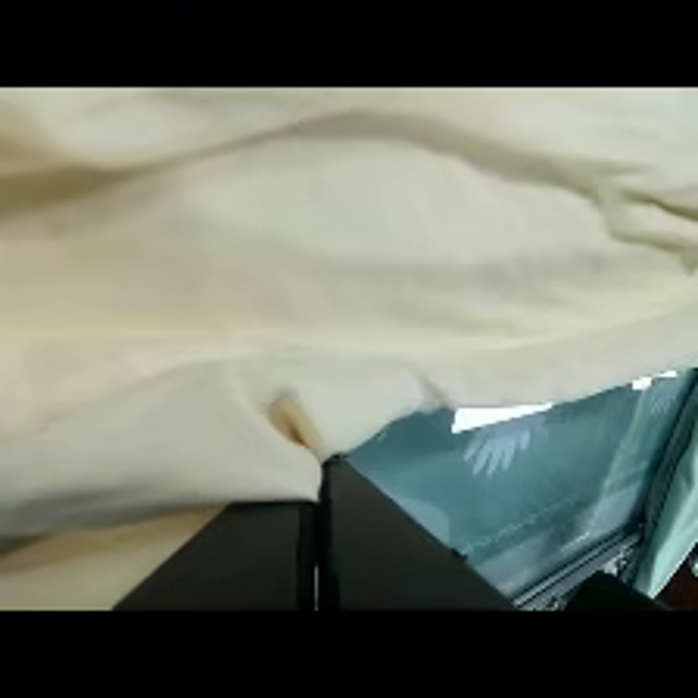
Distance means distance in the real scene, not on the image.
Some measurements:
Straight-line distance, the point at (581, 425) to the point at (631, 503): 213 mm.
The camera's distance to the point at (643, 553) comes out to 737 mm.
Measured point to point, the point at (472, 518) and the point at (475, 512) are 4 mm apart.
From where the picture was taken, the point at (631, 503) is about 696 mm away.
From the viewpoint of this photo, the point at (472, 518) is 453 mm away.
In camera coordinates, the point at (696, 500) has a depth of 720 mm.
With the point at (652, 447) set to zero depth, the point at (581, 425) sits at -154 mm.
